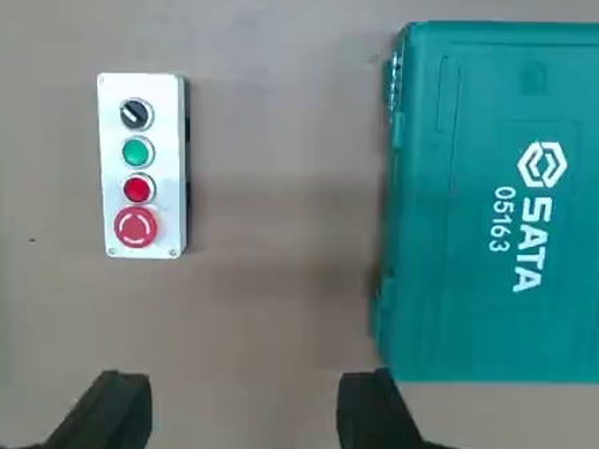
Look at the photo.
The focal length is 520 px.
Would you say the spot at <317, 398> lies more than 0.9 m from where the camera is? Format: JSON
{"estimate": false}
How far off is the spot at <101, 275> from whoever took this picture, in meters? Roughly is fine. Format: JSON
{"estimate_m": 0.56}
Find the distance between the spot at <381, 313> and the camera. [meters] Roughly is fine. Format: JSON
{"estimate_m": 0.53}
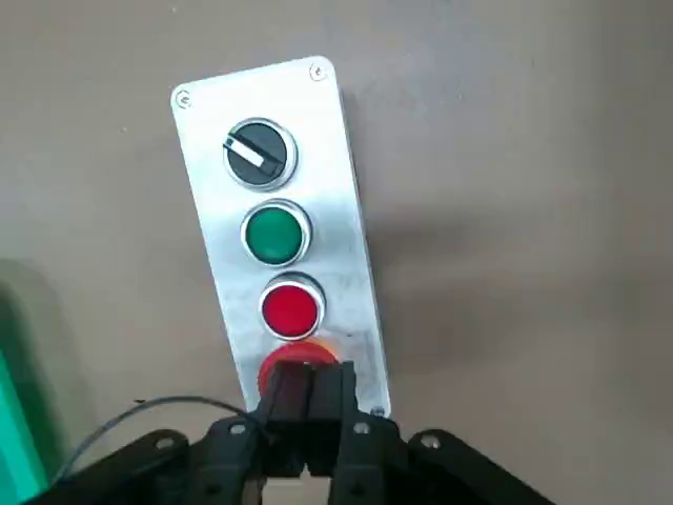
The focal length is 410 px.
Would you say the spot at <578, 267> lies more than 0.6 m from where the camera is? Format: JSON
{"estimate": false}
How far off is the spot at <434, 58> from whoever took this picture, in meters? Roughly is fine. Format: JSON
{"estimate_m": 0.22}
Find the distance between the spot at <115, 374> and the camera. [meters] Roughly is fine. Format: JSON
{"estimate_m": 0.27}
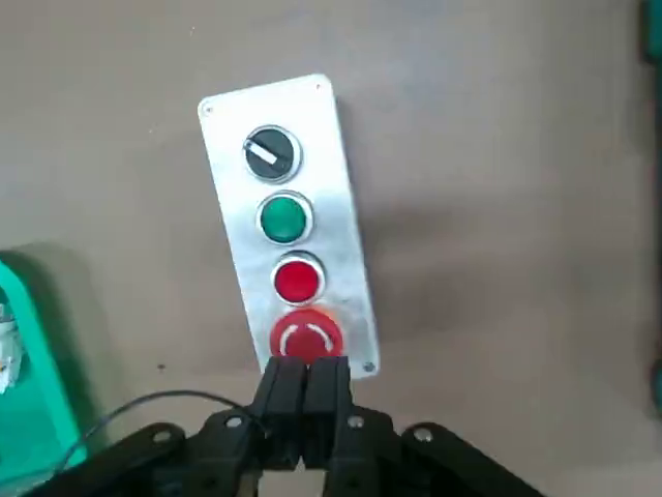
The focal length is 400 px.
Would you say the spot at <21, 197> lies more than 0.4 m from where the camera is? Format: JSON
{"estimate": false}
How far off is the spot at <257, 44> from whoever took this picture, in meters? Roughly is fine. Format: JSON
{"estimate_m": 0.26}
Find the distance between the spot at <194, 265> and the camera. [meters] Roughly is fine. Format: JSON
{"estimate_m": 0.29}
